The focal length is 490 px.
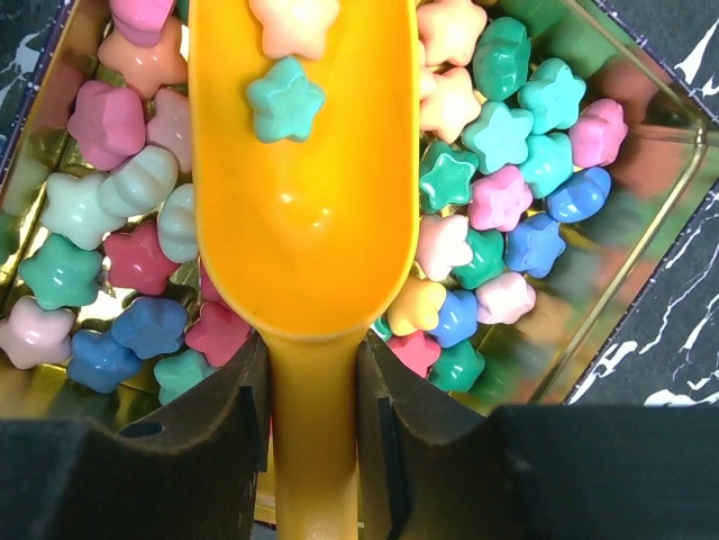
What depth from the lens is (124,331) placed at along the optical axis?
0.15m

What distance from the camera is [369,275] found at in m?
0.14

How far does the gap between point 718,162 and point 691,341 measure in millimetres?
136

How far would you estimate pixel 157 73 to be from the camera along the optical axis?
130 millimetres

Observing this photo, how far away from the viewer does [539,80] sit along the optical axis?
16.3 cm

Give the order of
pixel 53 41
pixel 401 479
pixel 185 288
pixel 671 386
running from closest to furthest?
pixel 401 479 → pixel 53 41 → pixel 185 288 → pixel 671 386

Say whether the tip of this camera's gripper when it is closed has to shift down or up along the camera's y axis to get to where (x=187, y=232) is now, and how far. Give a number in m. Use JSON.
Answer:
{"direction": "up", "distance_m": 0.032}

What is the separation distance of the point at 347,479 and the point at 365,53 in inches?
4.59

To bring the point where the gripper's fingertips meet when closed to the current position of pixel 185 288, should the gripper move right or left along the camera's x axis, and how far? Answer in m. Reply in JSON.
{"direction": "left", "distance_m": 0.044}

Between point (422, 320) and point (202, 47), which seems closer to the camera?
point (202, 47)

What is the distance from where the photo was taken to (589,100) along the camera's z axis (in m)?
0.18

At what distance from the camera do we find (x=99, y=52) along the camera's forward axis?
12.6cm

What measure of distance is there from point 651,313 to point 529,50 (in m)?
0.14

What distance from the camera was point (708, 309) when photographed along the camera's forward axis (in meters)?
0.25

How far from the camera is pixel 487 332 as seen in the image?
0.669 feet

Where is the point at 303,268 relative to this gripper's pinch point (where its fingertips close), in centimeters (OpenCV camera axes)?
(-0.2, -2.1, -0.8)

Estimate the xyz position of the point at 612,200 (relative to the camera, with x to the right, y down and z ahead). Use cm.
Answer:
(9.0, -2.5, 18.2)

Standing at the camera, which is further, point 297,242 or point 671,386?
point 671,386

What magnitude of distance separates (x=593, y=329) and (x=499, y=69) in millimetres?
91

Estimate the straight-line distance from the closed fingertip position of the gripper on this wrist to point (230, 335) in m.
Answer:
0.03

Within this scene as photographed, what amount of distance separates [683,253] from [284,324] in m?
0.20

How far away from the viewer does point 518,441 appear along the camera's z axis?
37mm

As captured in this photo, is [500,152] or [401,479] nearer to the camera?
[401,479]

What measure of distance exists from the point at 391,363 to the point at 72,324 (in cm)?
10.6

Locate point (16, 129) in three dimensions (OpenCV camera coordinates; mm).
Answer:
(-73, -30, 97)

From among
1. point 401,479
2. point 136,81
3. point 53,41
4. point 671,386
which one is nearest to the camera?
point 401,479

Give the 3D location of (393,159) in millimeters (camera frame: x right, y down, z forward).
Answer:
(9, -31, 138)
